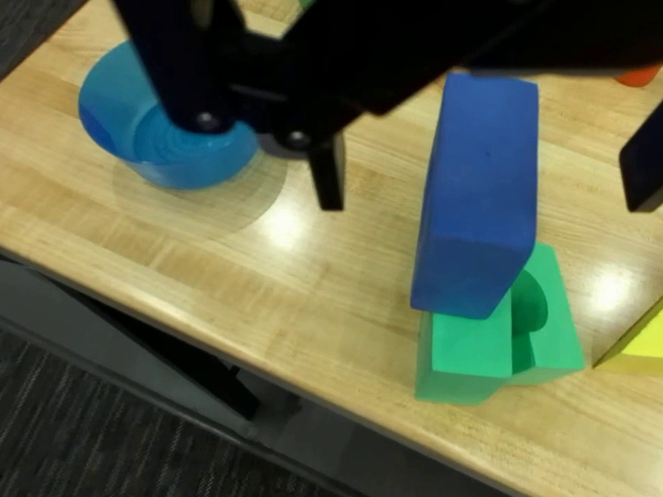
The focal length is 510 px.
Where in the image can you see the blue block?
[476, 194]

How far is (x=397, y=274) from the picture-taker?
0.396 metres

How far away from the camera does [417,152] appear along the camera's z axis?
0.453m

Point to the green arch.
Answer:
(472,346)

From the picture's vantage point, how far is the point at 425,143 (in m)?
0.458

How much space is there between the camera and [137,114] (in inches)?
17.75

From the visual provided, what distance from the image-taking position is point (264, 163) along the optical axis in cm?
45.0

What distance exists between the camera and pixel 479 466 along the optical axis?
1.096 feet

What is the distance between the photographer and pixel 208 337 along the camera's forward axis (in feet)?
1.246

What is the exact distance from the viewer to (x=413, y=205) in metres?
0.428

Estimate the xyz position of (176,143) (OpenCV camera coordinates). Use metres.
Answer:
(-0.132, -0.091, 0.449)
